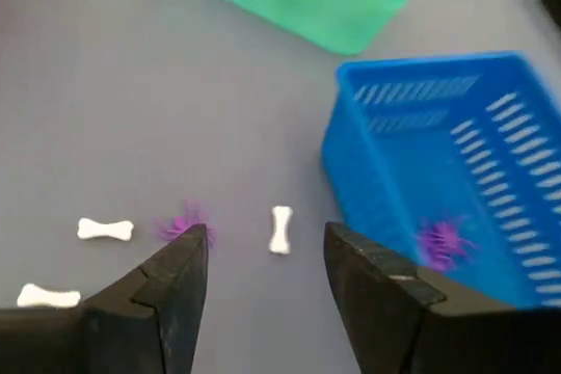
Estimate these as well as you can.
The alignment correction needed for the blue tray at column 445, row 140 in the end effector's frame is 4.8 in to the right and 0.3 in up.
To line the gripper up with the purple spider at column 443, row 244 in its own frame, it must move 1.5 in down.
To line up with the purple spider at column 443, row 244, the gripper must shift right.
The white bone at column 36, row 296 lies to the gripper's left.
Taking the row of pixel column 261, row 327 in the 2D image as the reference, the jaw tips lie above it.
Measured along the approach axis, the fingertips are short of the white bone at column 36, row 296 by 0.9 in.
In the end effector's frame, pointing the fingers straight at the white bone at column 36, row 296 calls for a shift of 3.7 in to the left and 1.5 in down.
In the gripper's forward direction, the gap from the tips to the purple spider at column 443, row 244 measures 2.6 in.
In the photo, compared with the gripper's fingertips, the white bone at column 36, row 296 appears lower.
